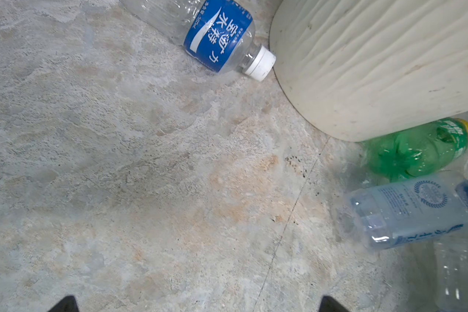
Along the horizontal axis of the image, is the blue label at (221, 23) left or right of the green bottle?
left
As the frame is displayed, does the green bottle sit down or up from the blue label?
down
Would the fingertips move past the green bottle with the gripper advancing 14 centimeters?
no
